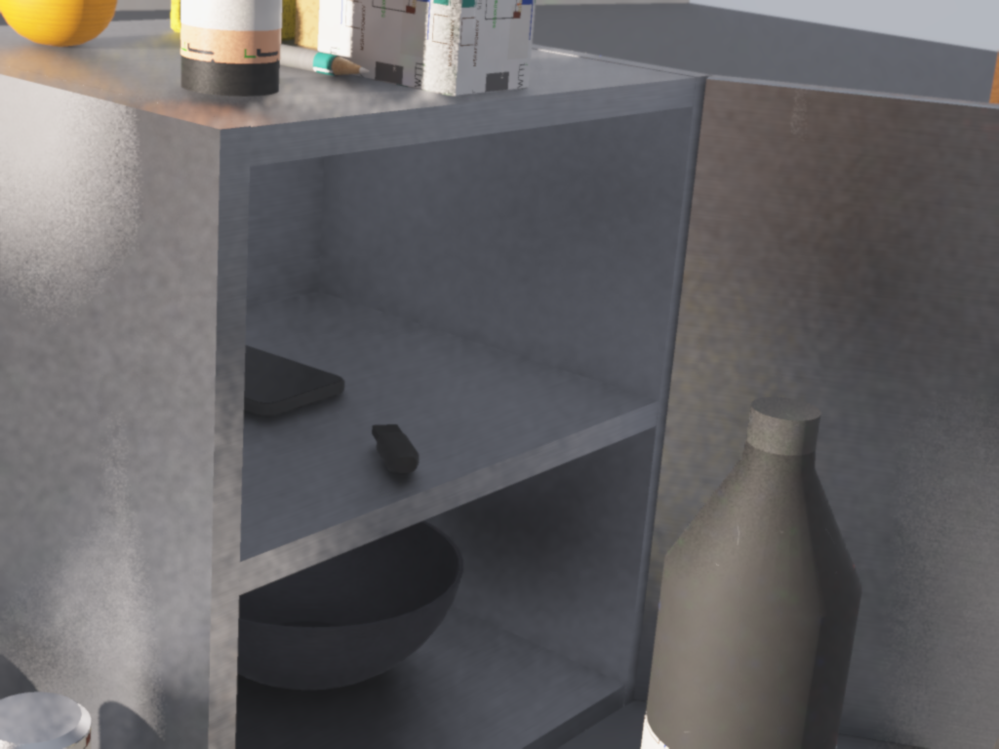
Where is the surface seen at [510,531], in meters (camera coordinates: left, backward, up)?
(-0.008, -1.068, -0.107)

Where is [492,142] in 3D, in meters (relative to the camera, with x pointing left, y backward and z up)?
(0.005, -1.009, 0.149)

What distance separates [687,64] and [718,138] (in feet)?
11.55

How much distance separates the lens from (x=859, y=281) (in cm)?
92.8

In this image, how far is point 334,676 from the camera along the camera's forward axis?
0.95 meters

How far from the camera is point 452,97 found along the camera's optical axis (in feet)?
2.51

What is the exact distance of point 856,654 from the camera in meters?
1.00

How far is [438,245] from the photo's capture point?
3.467 ft

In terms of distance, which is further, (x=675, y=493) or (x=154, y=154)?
(x=675, y=493)

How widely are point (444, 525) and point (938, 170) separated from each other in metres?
0.42

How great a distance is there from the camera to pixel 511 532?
1.07 meters

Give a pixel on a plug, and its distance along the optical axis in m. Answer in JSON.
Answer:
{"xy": [395, 449], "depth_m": 0.821}

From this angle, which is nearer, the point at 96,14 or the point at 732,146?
the point at 96,14

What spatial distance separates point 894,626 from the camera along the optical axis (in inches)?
38.93

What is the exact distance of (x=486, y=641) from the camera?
1072 mm

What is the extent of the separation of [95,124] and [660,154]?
0.37m

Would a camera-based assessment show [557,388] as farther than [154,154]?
Yes

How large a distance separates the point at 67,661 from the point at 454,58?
357mm
